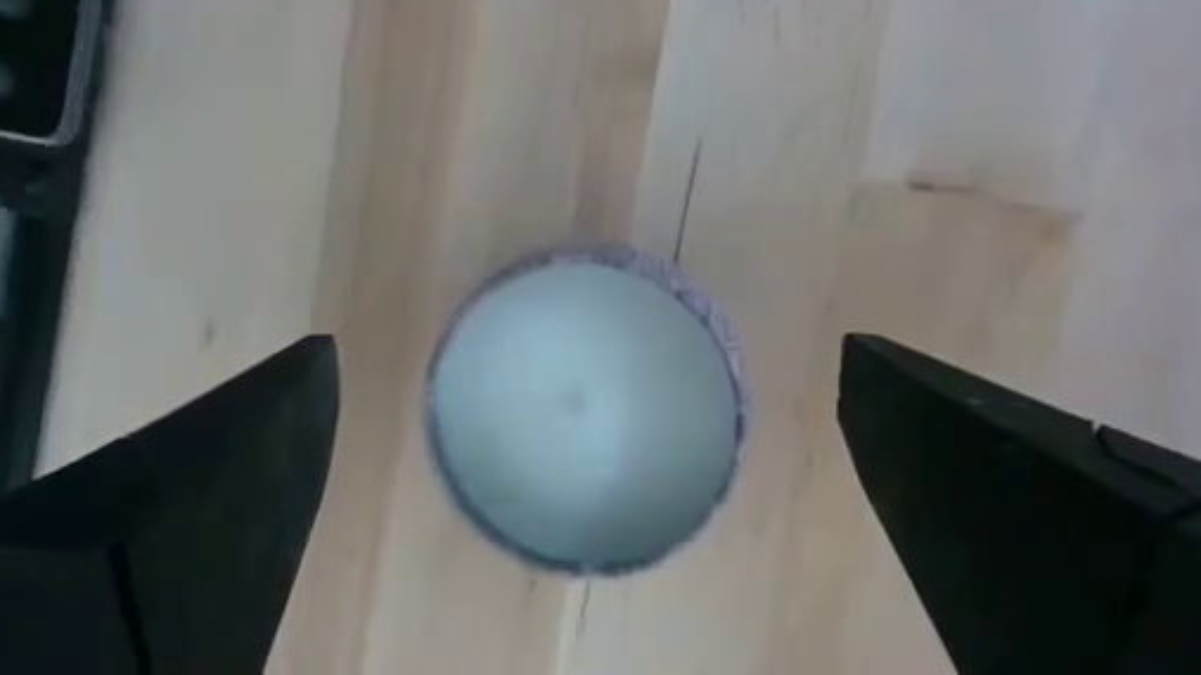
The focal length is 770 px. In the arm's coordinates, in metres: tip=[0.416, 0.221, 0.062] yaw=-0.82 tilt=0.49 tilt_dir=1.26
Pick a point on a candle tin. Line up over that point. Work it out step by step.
Candle tin: at (586, 441)
Spot straight below the gripper: (637, 362)
Offset right in the picture ≈ -0.009 m
Offset up in the picture ≈ -0.014 m
Picture right, in the arm's axes = (cos(yaw), sin(yaw)) = (cos(-0.82), sin(-0.82)) = (0.682, -0.731)
Picture up, in the arm's axes = (-sin(yaw), cos(yaw)) = (0.731, 0.682)
Move = offset right · picture right + offset up · picture up = -0.009 · (0.682, -0.731) + (-0.014) · (0.731, 0.682) = (-0.016, -0.003) m
Target = tip + move = (0.416, 0.221) + (-0.016, -0.003) = (0.400, 0.218) m
Length of the move = √((-0.016)² + (-0.003)²) = 0.016 m
Lined up to begin with (within 0.02 m)? 0.016 < 0.02, so yes
